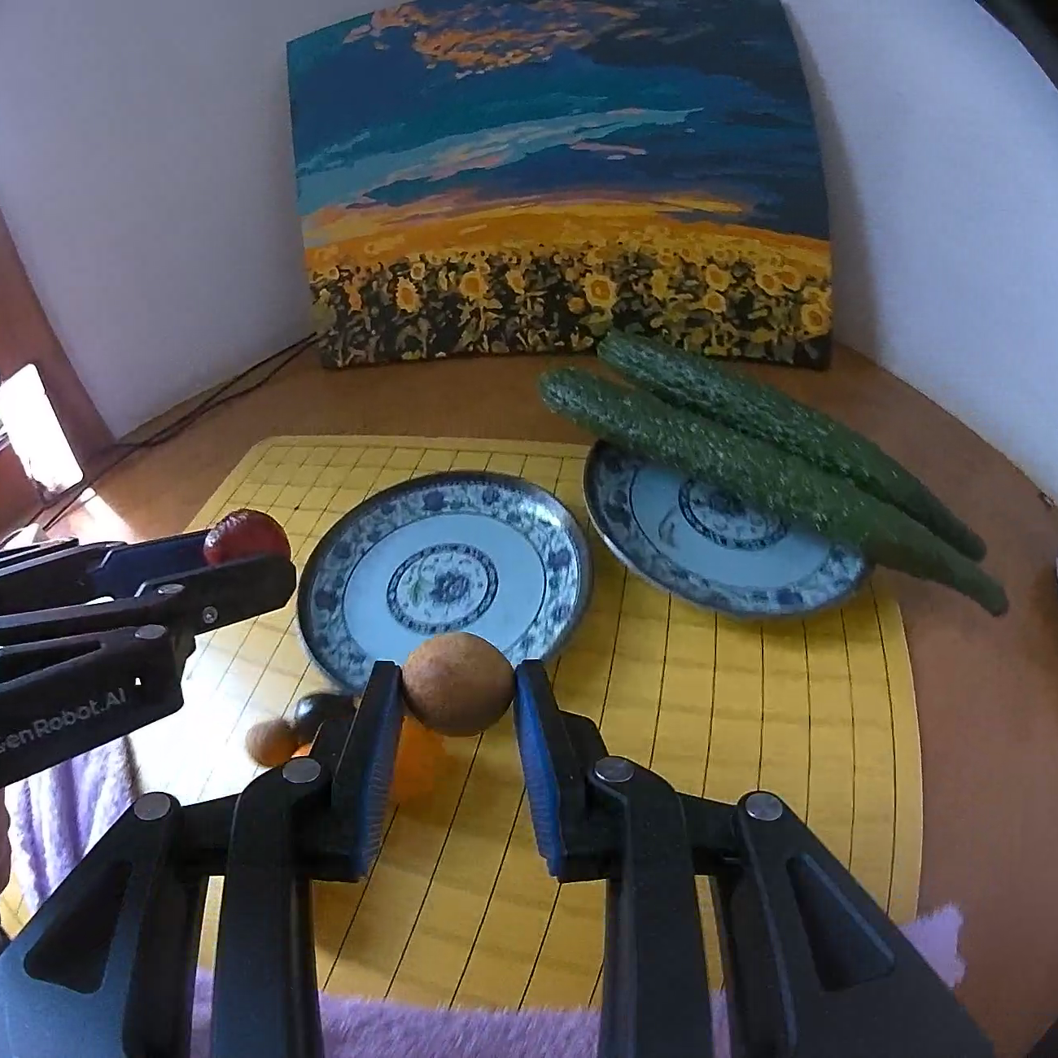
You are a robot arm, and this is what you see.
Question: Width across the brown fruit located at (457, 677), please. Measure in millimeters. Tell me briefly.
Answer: 24 millimetres or so.

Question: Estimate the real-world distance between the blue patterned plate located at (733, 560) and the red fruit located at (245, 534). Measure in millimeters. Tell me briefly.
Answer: approx 220 millimetres

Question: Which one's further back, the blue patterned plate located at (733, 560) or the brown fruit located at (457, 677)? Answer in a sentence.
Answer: That would be the blue patterned plate.

